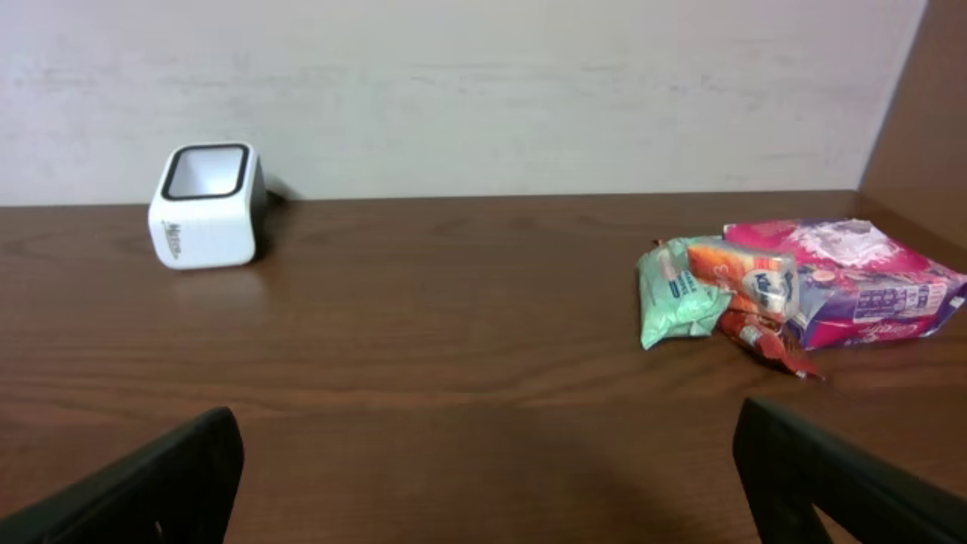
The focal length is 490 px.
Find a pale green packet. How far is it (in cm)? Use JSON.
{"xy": [683, 302], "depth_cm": 37.0}
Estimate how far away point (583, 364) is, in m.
0.36
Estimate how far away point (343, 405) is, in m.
0.32
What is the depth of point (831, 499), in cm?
7.0
